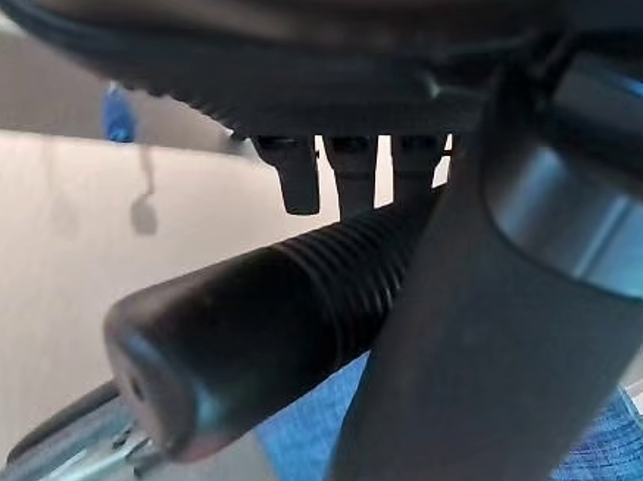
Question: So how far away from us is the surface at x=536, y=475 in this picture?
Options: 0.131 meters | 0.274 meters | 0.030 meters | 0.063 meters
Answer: 0.063 meters

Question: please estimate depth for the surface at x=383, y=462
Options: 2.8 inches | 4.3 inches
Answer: 2.8 inches

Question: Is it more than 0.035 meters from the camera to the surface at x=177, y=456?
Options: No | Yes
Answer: Yes

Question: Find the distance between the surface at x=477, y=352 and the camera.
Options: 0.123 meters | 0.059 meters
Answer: 0.059 meters

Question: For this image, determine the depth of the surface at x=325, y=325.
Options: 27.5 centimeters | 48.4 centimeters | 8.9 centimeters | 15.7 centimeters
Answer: 8.9 centimeters

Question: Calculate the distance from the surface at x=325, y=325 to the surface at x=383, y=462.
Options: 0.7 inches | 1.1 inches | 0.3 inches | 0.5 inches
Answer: 1.1 inches

